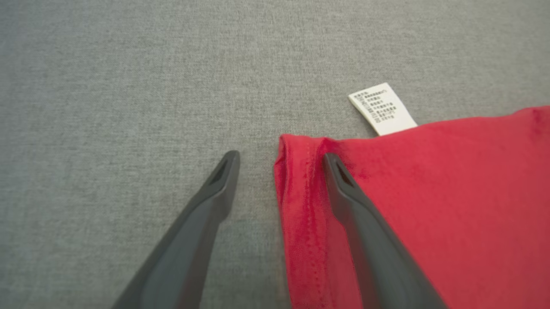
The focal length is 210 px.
Which of the two, the garment at (451, 206) or the surface at (289, 35), is further from the camera? The surface at (289, 35).
Say how far the surface at (289, 35) is from the garment at (451, 206). Around 13.0 cm.
In the actual world, the surface at (416, 180) is how far from the surface at (174, 24)? Around 16.6 cm.
i need the depth for the surface at (469, 115) Around 11.8 cm.
What's the camera's distance to the surface at (174, 24)? Around 13.0 cm.
Say how far the surface at (60, 192) is from the surface at (262, 16). Around 14.8 cm.
What's the camera depth reading for the surface at (288, 130)? Around 10.8 cm.
